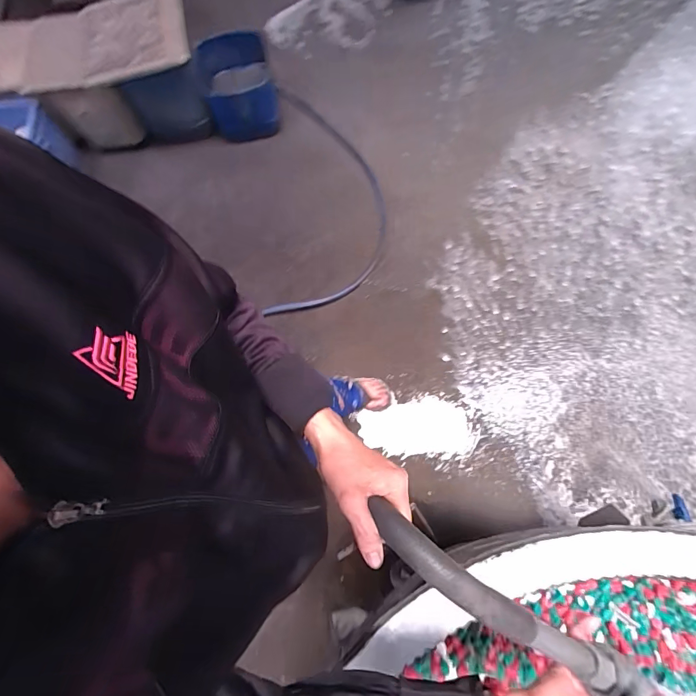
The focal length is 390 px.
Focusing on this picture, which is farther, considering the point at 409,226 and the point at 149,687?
the point at 409,226

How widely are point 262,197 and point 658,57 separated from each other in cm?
194.8

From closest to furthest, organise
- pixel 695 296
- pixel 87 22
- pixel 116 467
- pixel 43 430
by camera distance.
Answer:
pixel 43 430 < pixel 116 467 < pixel 87 22 < pixel 695 296

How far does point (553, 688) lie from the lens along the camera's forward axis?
311 mm

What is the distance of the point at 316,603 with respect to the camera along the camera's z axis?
1248 mm

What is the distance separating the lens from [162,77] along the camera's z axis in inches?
53.87

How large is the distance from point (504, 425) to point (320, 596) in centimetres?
82.9

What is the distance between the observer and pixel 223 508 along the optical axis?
270 millimetres

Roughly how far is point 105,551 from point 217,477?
82 millimetres

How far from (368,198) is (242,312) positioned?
1.332 m

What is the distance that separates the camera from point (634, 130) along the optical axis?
1695mm

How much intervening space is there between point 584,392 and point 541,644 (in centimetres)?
126.5

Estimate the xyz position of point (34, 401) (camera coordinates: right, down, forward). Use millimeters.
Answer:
(-138, 24, 170)

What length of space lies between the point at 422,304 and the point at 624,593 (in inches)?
41.69

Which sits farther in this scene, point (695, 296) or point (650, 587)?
point (695, 296)

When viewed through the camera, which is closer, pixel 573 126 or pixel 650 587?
pixel 650 587

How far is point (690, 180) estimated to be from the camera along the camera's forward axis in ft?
5.278

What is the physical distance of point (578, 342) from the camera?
141.7cm

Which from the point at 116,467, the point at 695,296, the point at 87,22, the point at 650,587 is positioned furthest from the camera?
the point at 695,296

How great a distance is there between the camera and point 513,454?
51.17 inches

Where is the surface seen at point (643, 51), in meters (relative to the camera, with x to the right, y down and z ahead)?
(1.386, -1.390, 1.818)

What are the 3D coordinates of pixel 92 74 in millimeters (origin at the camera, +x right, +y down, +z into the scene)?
(-896, -962, 1363)

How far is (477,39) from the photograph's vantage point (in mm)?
1860
